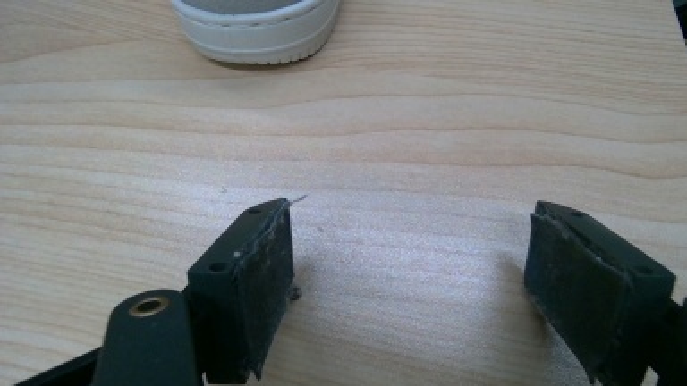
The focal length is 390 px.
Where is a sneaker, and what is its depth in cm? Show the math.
Location: (254, 31)
Opposite edges: (185, 33), (330, 33)
Span in the image = 330 - 185 = 145 px
Real span ~ 5.0 cm
Depth = focal length * real span / span in the image = 390 * 5.0 / 145 = 13.4 cm
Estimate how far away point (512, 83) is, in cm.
14.2
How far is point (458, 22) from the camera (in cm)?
15.9
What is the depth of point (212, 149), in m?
0.127
